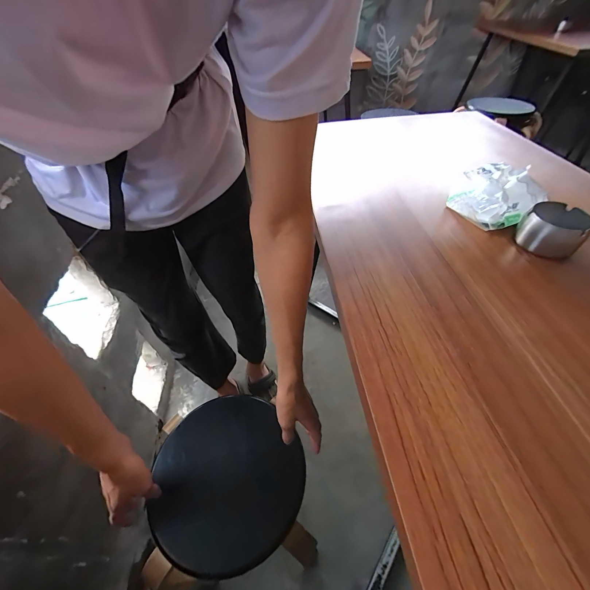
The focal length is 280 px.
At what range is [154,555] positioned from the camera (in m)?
0.468

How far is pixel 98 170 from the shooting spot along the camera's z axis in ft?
1.452

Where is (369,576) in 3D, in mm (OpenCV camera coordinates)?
(192, 724, 726)

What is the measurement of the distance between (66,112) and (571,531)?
51.2 cm

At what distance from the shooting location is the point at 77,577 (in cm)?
57.9

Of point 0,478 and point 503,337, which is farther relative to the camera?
point 0,478

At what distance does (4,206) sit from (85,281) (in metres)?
0.292

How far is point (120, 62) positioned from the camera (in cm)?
20.4

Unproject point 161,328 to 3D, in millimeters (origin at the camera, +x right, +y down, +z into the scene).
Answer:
(-314, 79, 664)

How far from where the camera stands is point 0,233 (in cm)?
50.5

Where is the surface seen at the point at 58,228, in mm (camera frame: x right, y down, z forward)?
(-550, -154, 656)

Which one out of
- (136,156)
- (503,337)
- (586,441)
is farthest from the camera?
(136,156)

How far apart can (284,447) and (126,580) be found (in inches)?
24.41

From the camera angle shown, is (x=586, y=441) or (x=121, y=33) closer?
(x=121, y=33)

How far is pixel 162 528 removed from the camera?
0.470m

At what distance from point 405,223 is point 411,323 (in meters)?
0.228

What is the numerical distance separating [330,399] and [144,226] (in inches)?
33.71

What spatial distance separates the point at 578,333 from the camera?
335 millimetres

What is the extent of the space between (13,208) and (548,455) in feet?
2.860

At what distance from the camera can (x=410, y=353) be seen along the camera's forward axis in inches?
13.04

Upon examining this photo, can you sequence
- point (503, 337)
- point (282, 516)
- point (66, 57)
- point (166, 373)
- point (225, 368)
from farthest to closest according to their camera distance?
point (166, 373) > point (225, 368) > point (282, 516) > point (503, 337) > point (66, 57)

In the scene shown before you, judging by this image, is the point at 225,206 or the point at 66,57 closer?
the point at 66,57

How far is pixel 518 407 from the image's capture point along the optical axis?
28.7 cm
